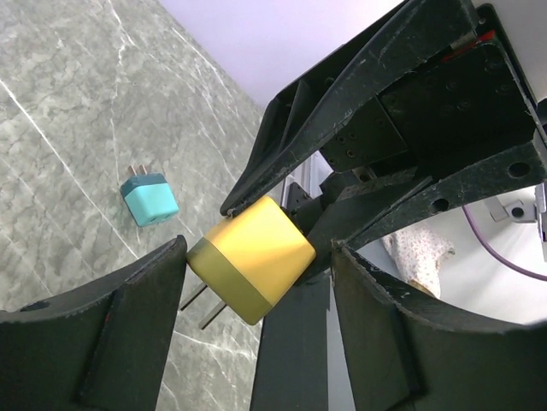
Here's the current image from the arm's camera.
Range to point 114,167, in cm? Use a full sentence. The scene depth at point 114,167 is 34.0cm.
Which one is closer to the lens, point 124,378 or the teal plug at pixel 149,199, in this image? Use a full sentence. Of point 124,378 and the teal plug at pixel 149,199, nearest the camera position is point 124,378.
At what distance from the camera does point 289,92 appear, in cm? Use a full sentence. Point 289,92 has a depth from the camera of 17.2cm.
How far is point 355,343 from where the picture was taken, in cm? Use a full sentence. Point 355,343 is at a depth of 10.6cm.
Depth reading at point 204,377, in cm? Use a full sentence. The range from the camera to point 204,377 is 30.0cm.
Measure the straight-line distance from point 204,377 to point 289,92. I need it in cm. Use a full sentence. Going straight from point 204,377 to point 289,92 covers 25.7cm.
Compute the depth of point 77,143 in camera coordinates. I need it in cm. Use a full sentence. The distance between the lens and point 77,143 is 32.0cm.
